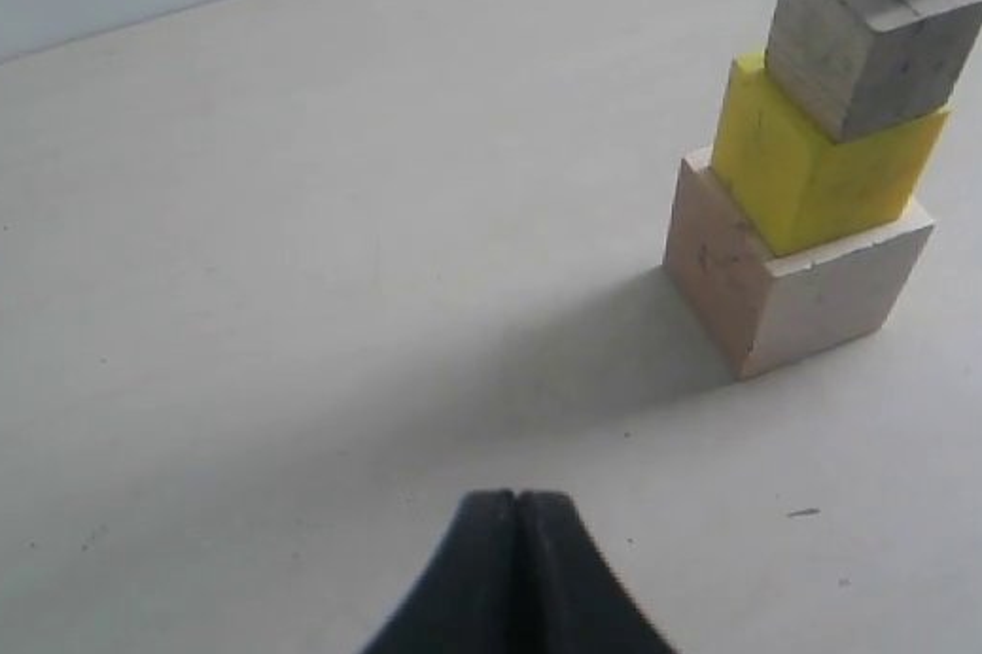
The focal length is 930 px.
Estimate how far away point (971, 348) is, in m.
0.454
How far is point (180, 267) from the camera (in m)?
0.497
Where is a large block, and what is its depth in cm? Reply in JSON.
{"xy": [873, 29], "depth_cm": 30.5}
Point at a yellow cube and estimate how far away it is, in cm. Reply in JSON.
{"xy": [810, 189], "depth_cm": 35.9}
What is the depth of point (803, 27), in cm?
33.7
